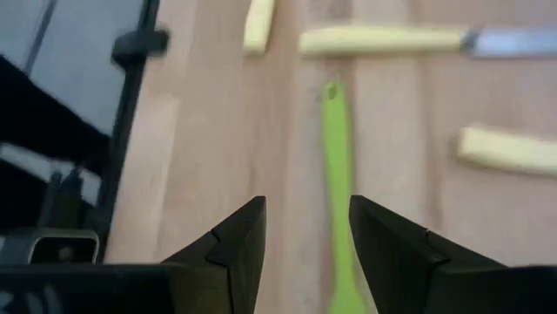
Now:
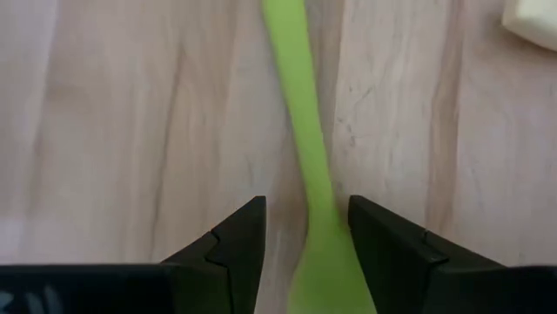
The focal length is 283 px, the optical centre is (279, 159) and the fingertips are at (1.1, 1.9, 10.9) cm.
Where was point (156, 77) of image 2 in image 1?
[235, 186]
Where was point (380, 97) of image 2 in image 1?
[390, 197]
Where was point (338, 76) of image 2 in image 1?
[360, 186]
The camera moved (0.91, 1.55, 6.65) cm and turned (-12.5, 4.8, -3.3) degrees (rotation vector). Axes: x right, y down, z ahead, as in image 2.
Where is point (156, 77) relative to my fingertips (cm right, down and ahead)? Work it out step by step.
Match in image 1: (235, 186)
Lens distortion: small
With the camera's turn undone = (235, 186) rotated by (12.5, -4.8, 3.3) degrees = (210, 121)
Shift in x = 210 - 156 = 54 px
Pixels from centre = 210 - 279 = -69 px
Depth = (focal length * move right - pixels from centre * move ahead) / shift = (283 * 0.91 - (-69) * 6.65) / 54 = (257.53 - (-458.85)) / 54 = 716.38 / 54 = 13.3 cm
Right of the camera = (x - centre x) * depth / focal length = (156 - 279) * 13.3 / 283 = -5.8 cm
Down from the camera = (y - centre y) * depth / focal length = (77 - 159) * 13.3 / 283 = -3.9 cm
Offset = (right, down, depth) - fingertips = (-5.8, -3.9, 13.3) - (1.1, 1.9, 10.9) = (-6.9, -5.8, 2.4) cm
Would the fingertips close on that exact spot? no
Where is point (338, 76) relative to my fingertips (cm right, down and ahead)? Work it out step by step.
Match in image 1: (360, 186)
Lens distortion: small
With the camera's turn undone = (360, 186) rotated by (12.5, -4.8, 3.3) degrees = (335, 128)
Shift in y = 128 - 76 = 52 px
Pixels from centre = 128 - 159 = -31 px
Depth = (focal length * move down - pixels from centre * move ahead) / shift = (283 * 1.55 - (-31) * 6.65) / 52 = (438.65 - (-206.15)) / 52 = 644.8 / 52 = 12.4 cm
Right of the camera = (x - centre x) * depth / focal length = (338 - 279) * 12.4 / 283 = 2.6 cm
Down from the camera = (y - centre y) * depth / focal length = (76 - 159) * 12.4 / 283 = -3.6 cm
Offset = (right, down, depth) - fingertips = (2.6, -3.6, 12.4) - (1.1, 1.9, 10.9) = (1.5, -5.5, 1.5) cm
Would the fingertips close on that exact spot? no
